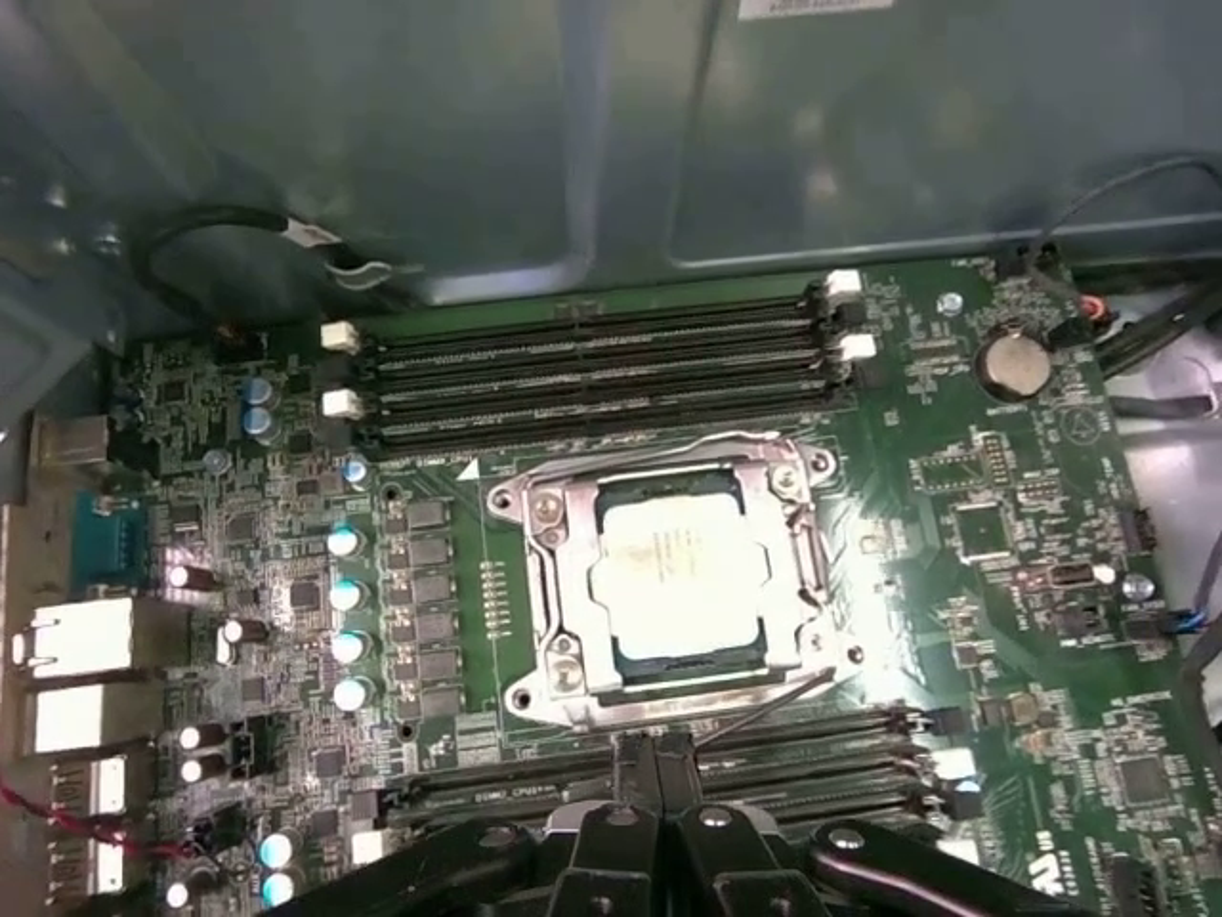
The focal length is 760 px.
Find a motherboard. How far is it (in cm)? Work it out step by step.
Position in the image: (464, 543)
Edges: (75, 587), (1161, 587)
Apparent size = 1161 - 75 = 1086 px
Real size ≈ 30.9 cm
Depth = focal length * real size / apparent size = 760 * 30.9 / 1086 = 21.6 cm
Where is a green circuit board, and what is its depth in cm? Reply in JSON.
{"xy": [982, 526], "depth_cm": 22.6}
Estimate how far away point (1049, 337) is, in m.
0.240
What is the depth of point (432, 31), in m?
0.138
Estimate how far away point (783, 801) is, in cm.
20.3
